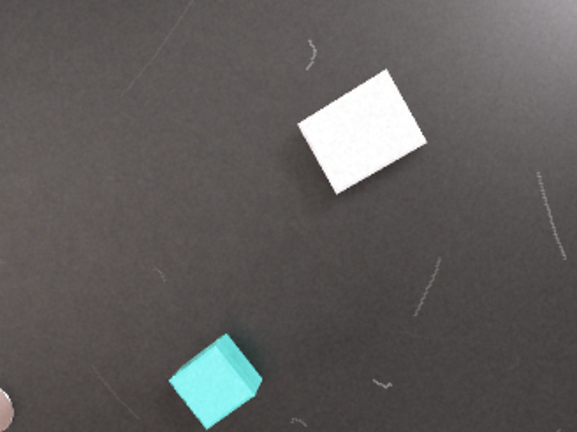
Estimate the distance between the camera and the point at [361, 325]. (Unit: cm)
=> Approximately 25.6 cm
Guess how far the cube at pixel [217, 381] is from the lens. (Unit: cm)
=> Approximately 23.7 cm
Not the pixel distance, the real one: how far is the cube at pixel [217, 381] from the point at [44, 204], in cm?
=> Approximately 11.0 cm
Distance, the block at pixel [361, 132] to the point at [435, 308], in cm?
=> Approximately 7.5 cm
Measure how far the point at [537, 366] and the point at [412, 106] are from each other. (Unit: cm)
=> Approximately 11.1 cm
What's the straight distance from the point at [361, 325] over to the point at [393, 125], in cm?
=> Approximately 7.9 cm
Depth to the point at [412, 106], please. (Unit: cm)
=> Approximately 25.1 cm
